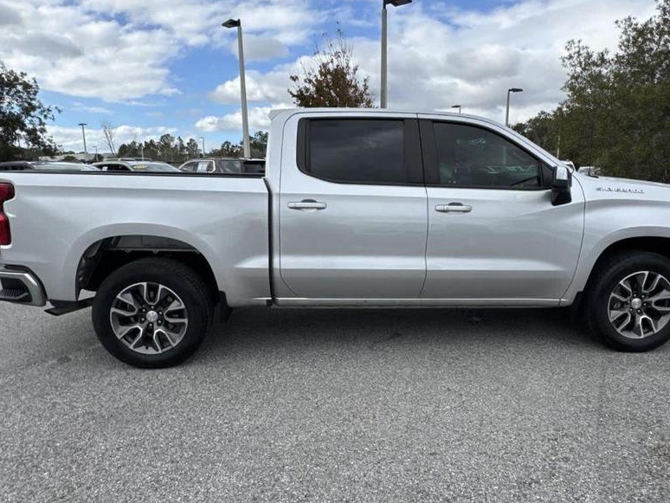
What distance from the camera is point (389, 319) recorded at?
16.0 ft

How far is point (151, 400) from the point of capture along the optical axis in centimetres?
333

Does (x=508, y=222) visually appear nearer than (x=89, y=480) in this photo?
No

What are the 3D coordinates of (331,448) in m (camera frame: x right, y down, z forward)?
(-0.02, 1.08, 2.73)

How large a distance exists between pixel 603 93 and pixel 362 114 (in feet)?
30.5

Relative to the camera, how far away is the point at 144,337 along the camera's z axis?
3.76 metres

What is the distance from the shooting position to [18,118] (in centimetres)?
1713

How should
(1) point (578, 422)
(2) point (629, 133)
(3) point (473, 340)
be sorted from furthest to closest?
(2) point (629, 133) > (3) point (473, 340) > (1) point (578, 422)

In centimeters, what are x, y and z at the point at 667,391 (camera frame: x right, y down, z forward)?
(226, 95, 330)

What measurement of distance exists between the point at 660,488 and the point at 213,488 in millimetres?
2164

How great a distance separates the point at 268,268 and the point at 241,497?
1692mm

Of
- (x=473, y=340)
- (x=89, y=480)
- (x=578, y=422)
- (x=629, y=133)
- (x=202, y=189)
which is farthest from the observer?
(x=629, y=133)

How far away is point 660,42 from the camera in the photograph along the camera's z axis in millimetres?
9802

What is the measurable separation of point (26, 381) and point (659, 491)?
4.03 m

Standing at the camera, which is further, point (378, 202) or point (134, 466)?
point (378, 202)

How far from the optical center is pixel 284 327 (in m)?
4.72

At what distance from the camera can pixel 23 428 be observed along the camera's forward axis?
2989mm

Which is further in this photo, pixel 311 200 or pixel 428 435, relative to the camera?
pixel 311 200

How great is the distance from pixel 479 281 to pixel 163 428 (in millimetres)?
2421

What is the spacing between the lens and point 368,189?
12.0 feet

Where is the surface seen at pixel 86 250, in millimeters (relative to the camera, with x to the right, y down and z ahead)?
(-1797, -6, 3653)

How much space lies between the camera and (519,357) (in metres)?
3.90

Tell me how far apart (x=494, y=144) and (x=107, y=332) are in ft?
10.6
